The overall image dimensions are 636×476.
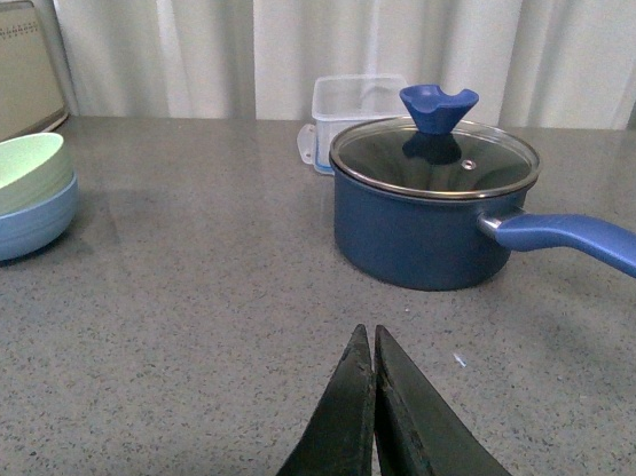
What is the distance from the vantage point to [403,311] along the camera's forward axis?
0.332 meters

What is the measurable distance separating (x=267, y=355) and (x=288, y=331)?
25 mm

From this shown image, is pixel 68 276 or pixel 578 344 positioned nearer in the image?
pixel 578 344

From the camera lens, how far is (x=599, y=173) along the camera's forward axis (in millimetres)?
558

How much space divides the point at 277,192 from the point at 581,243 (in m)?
0.323

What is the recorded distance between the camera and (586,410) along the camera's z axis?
257 mm

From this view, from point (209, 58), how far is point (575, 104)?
566mm

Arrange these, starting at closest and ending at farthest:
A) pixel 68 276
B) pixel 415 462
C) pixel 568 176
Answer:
pixel 415 462, pixel 68 276, pixel 568 176

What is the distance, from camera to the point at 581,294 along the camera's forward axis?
34.8 cm

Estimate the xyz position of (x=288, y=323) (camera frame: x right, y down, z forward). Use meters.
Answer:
(-0.021, 0.060, 0.323)

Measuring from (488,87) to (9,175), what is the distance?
62.5 cm

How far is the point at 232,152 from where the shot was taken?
2.011 ft

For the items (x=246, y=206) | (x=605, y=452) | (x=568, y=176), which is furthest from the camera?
(x=568, y=176)

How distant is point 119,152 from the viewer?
0.625 m

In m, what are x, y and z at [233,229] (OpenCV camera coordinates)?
(-0.081, -0.008, 0.436)

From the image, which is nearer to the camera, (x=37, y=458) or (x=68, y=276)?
(x=37, y=458)

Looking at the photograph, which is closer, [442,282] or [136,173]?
[442,282]

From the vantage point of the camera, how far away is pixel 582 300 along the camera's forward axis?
341 millimetres

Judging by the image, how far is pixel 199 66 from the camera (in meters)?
0.701

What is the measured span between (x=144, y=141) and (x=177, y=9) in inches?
7.69

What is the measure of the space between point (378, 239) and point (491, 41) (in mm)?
455

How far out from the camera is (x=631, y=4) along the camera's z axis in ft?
1.997

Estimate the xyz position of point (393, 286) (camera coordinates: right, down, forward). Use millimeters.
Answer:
(59, 38, 358)
